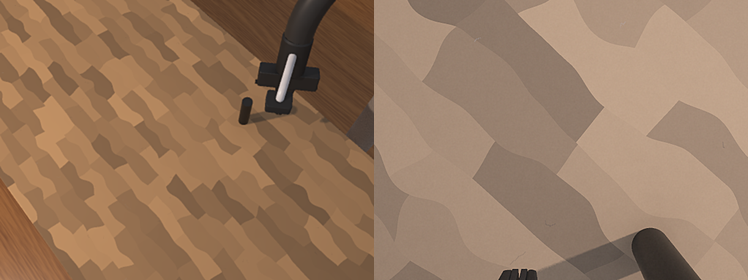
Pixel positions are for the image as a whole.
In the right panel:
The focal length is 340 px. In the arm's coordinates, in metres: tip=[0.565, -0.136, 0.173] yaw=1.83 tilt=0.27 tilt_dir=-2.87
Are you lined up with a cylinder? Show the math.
Cylinder: at (660, 257)
Spot straight below the gripper: (542, 214)
Error right in the picture: about 0.064 m
Error up in the picture: about -0.009 m
Picture right, in the arm's axes = (cos(yaw), sin(yaw)) = (cos(1.83), sin(1.83)) = (-0.256, 0.967)
Picture up, in the arm's axes = (-sin(yaw), cos(yaw)) = (-0.967, -0.256)
Move = error right * picture right + error up * picture up = 0.064 * (-0.256, 0.967) + (-0.009) * (-0.967, -0.256) = (-0.008, 0.064) m
New position = tip + move = (0.565, -0.136) + (-0.008, 0.064) = (0.557, -0.072) m
Distance to move = sqrt((-0.008)^2 + 0.064^2) = 0.064 m
Lined up (within 0.02 m)? 0.064 >= 0.02, so no
